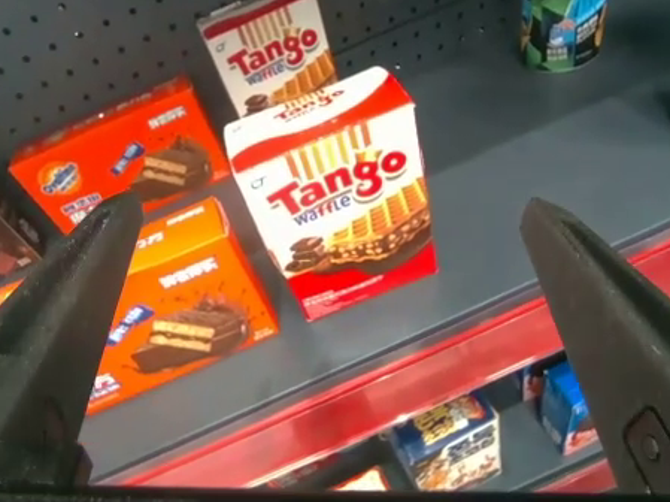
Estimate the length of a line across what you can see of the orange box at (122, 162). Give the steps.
Physical size: about 17.2 cm
Edges: (37, 201), (207, 124)
Size in the image = sqrt((207 - 37)^2 + (201 - 124)^2) = 187 px
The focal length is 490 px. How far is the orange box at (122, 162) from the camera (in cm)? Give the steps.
Depth = focal length * physical size / size in the image = 490 * 17.2 / 187 = 45.1 cm
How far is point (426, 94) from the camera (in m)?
0.489
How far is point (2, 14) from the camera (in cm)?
38.9
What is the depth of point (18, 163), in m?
0.425
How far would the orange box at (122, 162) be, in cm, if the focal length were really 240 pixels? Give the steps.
Depth = focal length * physical size / size in the image = 240 * 17.2 / 187 = 22.1 cm
